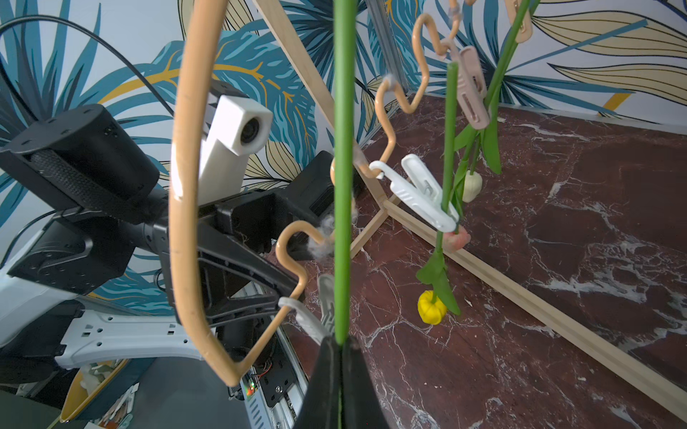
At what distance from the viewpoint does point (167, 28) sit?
1.515 feet

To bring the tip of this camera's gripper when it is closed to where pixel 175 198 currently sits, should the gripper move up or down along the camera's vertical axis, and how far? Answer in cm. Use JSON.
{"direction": "up", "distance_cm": 5.4}

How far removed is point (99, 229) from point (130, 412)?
2.292 feet

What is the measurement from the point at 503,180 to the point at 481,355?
0.309 metres

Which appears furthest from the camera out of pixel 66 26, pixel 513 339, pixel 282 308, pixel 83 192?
pixel 66 26

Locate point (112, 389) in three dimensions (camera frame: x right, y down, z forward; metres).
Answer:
(-0.578, 0.429, 0.619)

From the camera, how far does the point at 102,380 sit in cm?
61.0

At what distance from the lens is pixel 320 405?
6.2 cm

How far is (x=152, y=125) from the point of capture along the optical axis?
1.674ft

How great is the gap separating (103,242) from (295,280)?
7.45 inches

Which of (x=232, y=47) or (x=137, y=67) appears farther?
(x=232, y=47)

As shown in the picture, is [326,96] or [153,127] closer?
[326,96]

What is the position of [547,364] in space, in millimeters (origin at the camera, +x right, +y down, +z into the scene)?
(281, 191, 322)

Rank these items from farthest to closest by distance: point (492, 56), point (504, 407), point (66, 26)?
point (492, 56)
point (66, 26)
point (504, 407)

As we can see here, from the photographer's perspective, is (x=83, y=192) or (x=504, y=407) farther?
(x=504, y=407)

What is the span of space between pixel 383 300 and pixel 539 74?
54.3cm

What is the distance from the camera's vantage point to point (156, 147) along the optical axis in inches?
20.87

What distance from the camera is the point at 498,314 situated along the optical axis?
0.375 meters

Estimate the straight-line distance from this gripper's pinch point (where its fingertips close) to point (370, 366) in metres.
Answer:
0.389

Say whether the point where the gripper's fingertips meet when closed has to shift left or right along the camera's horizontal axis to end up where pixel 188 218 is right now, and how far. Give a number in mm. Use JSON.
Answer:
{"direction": "left", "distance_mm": 43}

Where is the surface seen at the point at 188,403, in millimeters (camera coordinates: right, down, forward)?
(-340, 411, 552)

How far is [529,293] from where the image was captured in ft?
1.089

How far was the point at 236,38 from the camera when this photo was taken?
52.9 cm

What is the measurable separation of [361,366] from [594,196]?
0.526 metres

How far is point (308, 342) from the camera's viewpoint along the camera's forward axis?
0.501 meters

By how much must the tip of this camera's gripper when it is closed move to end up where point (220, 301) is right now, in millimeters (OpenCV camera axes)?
(-79, 6, 67)

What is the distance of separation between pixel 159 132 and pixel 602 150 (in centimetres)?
86.1
